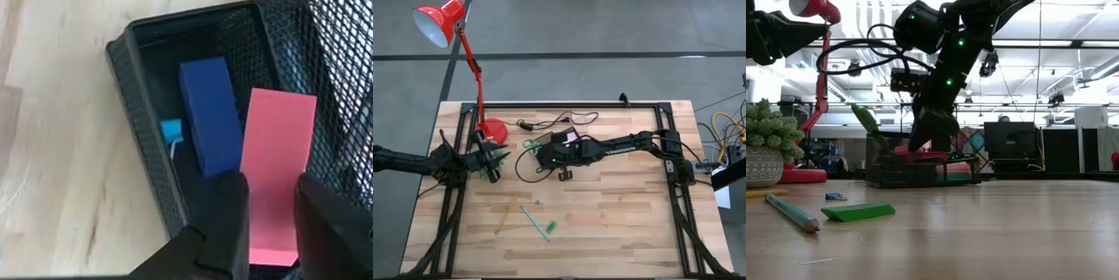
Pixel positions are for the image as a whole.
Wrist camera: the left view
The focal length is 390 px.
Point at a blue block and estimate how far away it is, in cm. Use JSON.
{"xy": [208, 116], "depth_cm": 15.9}
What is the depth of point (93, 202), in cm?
15.0
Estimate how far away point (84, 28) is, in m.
0.151
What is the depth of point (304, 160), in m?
0.104
